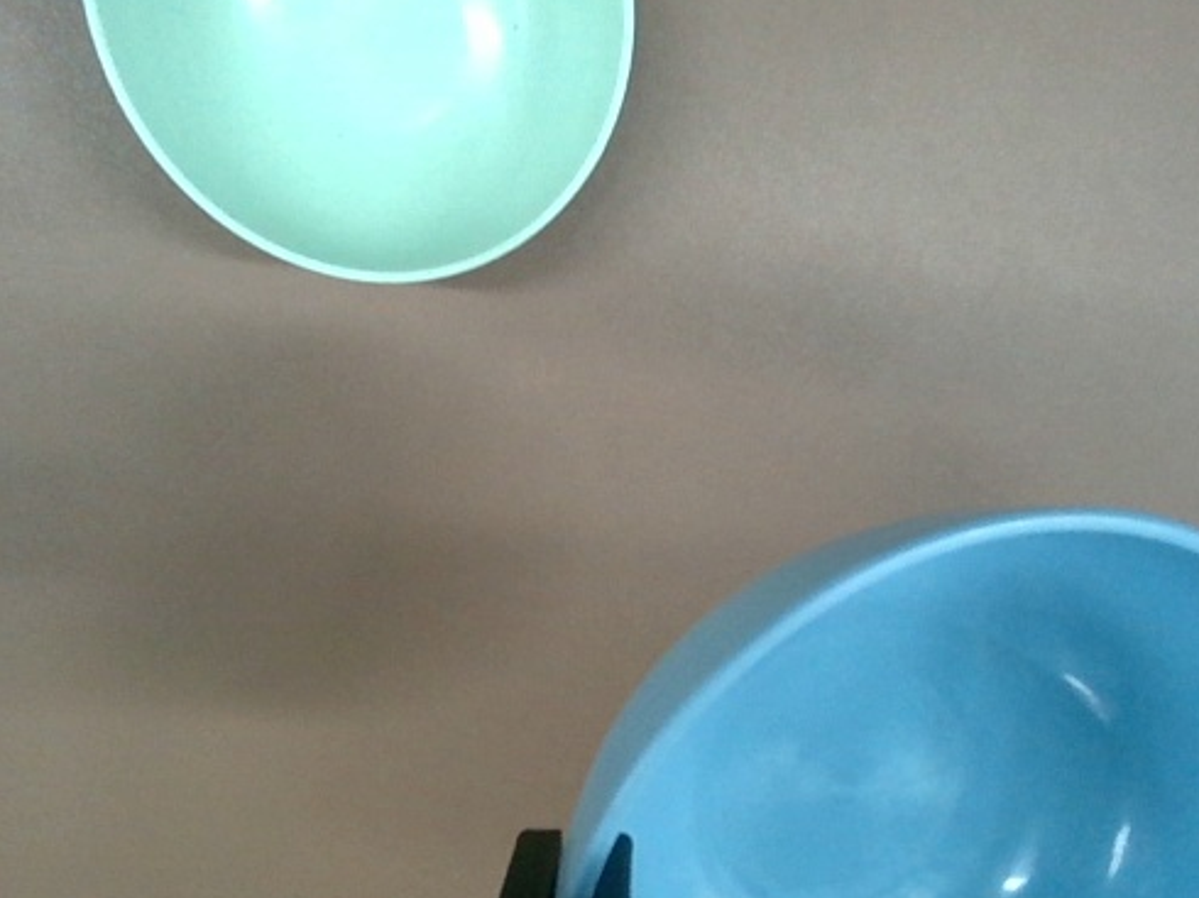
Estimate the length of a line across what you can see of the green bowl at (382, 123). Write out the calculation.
Physical size ≈ 12.4 cm
Edges: (133, 123), (612, 123)
Size in pixels = 612 - 133 = 479 px
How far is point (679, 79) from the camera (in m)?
0.31
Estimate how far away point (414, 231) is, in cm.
28.2
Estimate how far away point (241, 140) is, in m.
0.27
